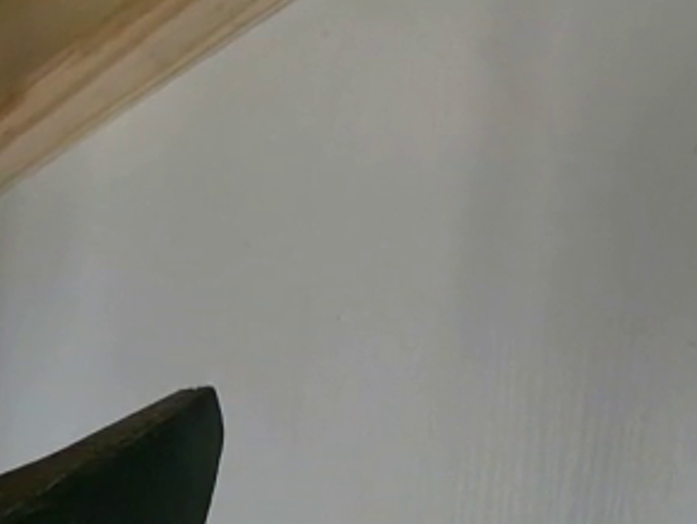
1. The surface at x=563, y=195 to the point at x=501, y=227, how far, in inches?
approx. 1.3 inches
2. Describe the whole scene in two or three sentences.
A plain, pale grey surface with faint streaks of light and shadow fills most of the view. A strip of light brown, wood-like material cuts across the top left corner. A dark, blunt-tipped shape, probably part of the gripper, pokes in at the bottom left.
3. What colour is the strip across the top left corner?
Light brown or tan
4. Need depth of the point at x=501, y=227 from the camera. In inches, please.
approx. 16.2 inches
5. depth from camera for the surface at x=325, y=133
In inches, please.
approx. 18.6 inches
6. Estimate depth: the surface at x=224, y=522. In inches, please.
approx. 19.1 inches
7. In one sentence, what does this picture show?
It shows a close view of a mostly empty grey surface, with a wood-like edge at one corner and a dark, finger-like shape at another.
